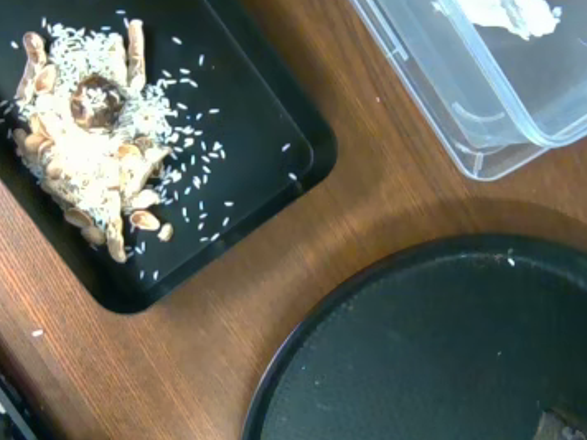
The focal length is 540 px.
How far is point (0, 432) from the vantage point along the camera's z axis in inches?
3.49

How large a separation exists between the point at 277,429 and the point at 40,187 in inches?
9.52

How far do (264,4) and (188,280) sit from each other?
0.20 meters

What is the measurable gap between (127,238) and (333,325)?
0.16 m

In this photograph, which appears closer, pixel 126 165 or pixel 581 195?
pixel 126 165

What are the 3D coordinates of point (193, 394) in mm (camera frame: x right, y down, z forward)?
(-73, 128, 382)

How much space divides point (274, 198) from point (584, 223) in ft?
0.78

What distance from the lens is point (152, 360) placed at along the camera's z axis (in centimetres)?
37.9

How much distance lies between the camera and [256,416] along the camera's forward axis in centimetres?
37.6

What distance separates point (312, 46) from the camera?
390 mm

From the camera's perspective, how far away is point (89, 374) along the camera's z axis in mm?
375

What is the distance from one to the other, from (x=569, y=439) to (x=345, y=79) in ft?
1.11

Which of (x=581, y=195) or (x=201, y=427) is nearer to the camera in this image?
(x=201, y=427)

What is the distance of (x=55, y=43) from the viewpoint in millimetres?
368

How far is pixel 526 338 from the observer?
405mm

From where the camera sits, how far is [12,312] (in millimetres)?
369

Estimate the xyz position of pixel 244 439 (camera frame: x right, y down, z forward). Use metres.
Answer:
(-0.035, 0.157, 0.374)

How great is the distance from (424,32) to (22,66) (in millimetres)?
280

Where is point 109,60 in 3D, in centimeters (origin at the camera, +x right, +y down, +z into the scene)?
(-12.7, -11.0, 37.0)

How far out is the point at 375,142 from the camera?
0.40m

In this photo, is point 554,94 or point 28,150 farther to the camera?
point 554,94
